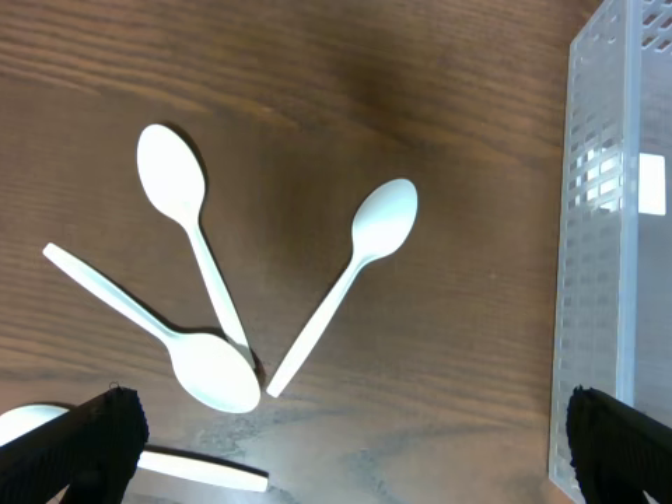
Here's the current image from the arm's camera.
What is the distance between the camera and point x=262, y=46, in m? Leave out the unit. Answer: 0.323
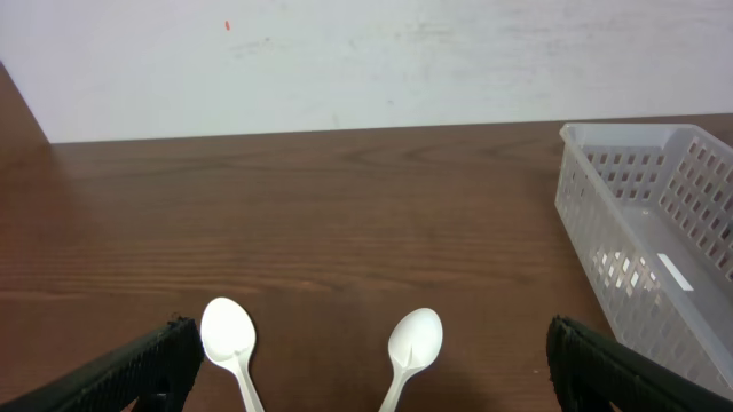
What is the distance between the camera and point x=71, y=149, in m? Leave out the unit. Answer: 0.598
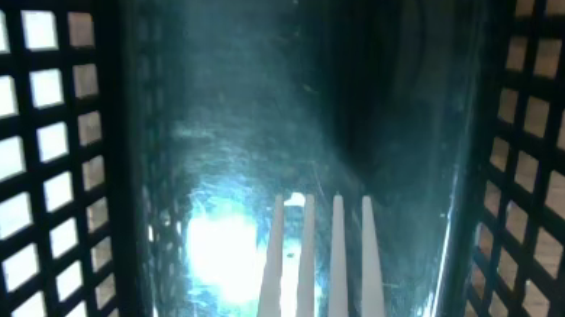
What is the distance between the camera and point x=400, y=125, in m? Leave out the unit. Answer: 0.139
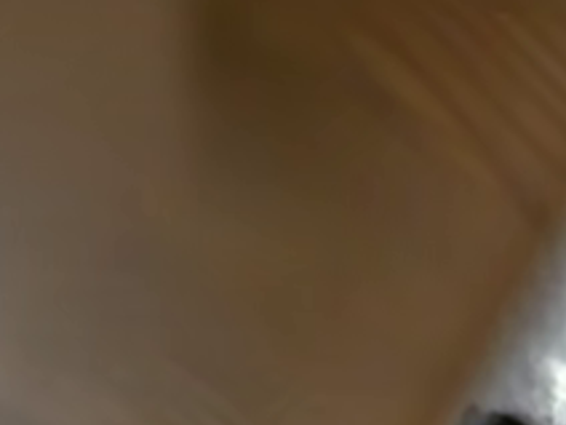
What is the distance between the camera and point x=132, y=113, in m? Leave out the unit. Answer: 0.331
